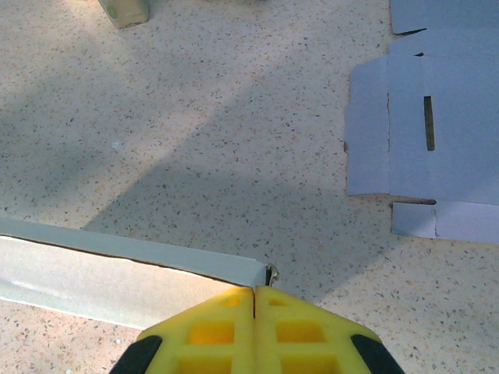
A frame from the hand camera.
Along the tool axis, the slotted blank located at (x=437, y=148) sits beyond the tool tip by 0.157 metres.
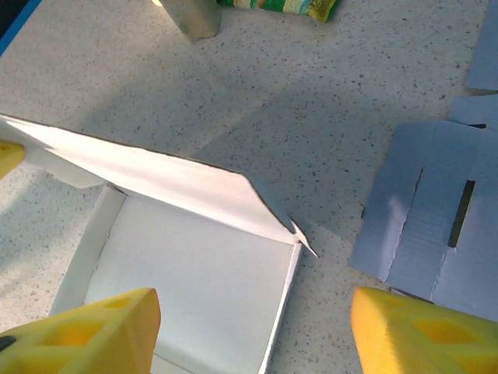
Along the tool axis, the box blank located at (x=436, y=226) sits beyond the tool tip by 0.113 metres.
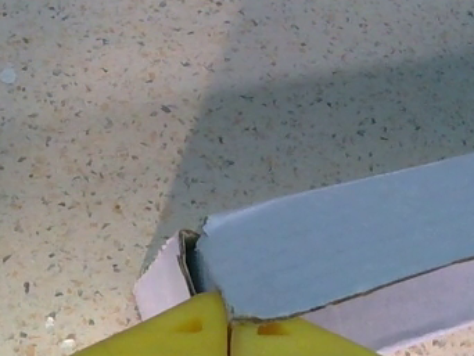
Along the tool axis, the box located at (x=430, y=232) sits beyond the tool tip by 0.023 metres.
